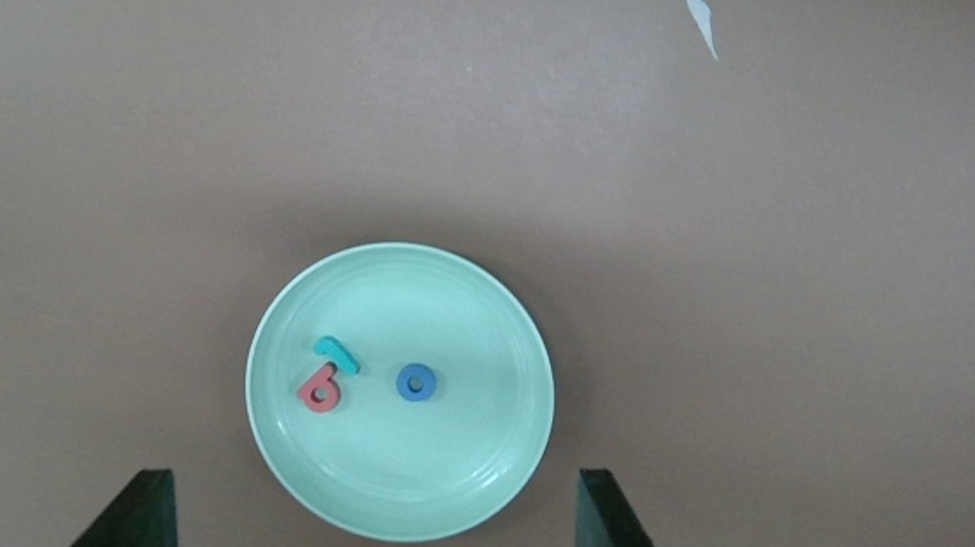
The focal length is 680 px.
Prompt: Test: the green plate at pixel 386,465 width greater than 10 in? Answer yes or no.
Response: No

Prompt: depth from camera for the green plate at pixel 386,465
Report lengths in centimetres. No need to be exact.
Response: 46

